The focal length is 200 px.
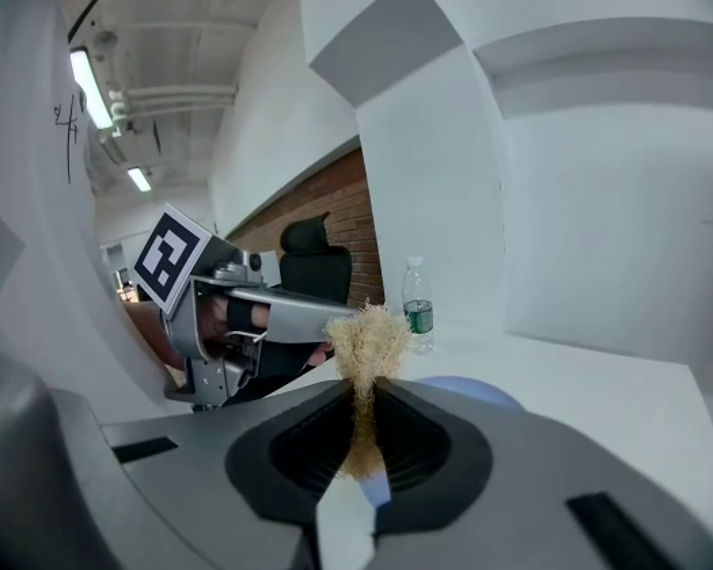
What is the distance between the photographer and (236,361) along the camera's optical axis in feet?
0.488

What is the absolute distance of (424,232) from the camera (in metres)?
0.538

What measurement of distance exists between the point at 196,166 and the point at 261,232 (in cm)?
281.0

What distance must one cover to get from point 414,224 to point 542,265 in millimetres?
395

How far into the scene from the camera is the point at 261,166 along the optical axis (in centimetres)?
135.2

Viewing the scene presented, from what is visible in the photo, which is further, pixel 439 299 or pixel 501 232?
pixel 439 299

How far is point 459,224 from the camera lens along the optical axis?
1.494 ft

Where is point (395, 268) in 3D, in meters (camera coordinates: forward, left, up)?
(0.656, -0.128, 0.055)

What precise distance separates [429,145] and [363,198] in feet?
1.711

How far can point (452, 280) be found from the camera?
1.705 feet

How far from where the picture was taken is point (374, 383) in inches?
4.03

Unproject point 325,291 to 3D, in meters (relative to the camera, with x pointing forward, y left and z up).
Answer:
(0.814, 0.125, -0.025)

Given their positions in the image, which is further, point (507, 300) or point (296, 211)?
point (296, 211)

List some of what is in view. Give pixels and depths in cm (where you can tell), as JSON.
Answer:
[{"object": "sponge", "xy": [367, 341], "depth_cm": 11.0}, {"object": "plate", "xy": [480, 395]}]

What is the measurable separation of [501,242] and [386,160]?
391 millimetres

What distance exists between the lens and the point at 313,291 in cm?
86.6

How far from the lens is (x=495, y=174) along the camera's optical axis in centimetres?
35.3

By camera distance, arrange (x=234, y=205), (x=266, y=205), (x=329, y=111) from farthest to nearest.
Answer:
(x=234, y=205)
(x=266, y=205)
(x=329, y=111)
